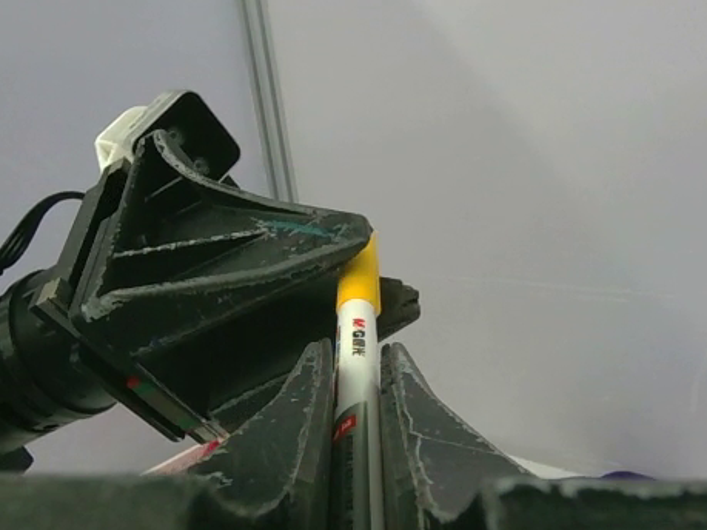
What's the z-distance of point <476, 5> from the camera (metres)?
0.743
Compare the depth of point <373, 202> and point <14, 168>. Which is farther?
point <373, 202>
From where this photo was taken, how far away is point <524, 219> (metres)?
0.776
Between point <564, 50> and point <373, 202>, how far is it (metres)?
0.327
